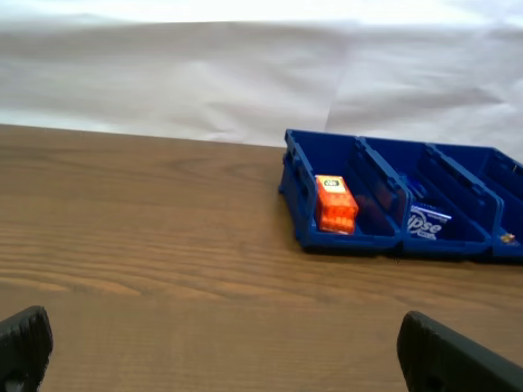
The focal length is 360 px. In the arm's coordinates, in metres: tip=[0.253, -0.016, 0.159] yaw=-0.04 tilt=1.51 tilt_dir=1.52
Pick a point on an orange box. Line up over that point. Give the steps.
Orange box: at (337, 207)
Where the gripper would land: below the picture
Error right in the picture ≈ 0.132 m
Error up in the picture ≈ 0.284 m
Picture right, in the arm's axes = (cos(yaw), sin(yaw)) = (cos(-0.04), sin(-0.04)) = (0.999, -0.040)
Picture up, in the arm's axes = (-sin(yaw), cos(yaw)) = (0.040, 0.999)
Move = error right · picture right + error up · picture up = 0.132 · (0.999, -0.040) + 0.284 · (0.040, 0.999) = (0.143, 0.278) m
New position = tip + move = (0.253, -0.016) + (0.143, 0.278) = (0.396, 0.262) m
Distance to move = √(0.143² + 0.278²) = 0.313 m
Already lined up (within 0.02 m)? 0.313 ≥ 0.02, so no
